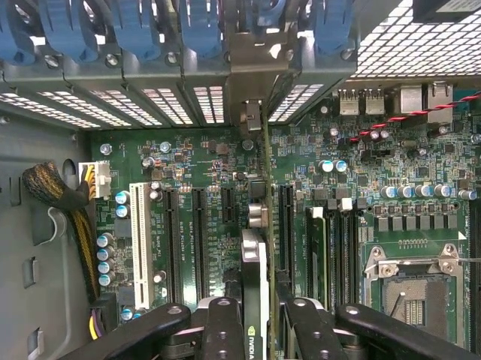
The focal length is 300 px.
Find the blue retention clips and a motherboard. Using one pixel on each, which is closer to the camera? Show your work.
Blue retention clips: at (142, 31), depth ≈ 8.9 cm
Motherboard: at (202, 161), depth ≈ 21.2 cm
Depths: 8.9 < 21.2
Answer: blue retention clips
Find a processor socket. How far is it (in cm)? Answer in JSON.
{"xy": [409, 289], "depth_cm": 21.7}
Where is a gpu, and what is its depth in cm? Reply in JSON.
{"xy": [254, 259], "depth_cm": 13.3}
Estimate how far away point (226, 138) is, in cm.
21.2
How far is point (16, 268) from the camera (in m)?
0.142
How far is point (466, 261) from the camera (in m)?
0.218
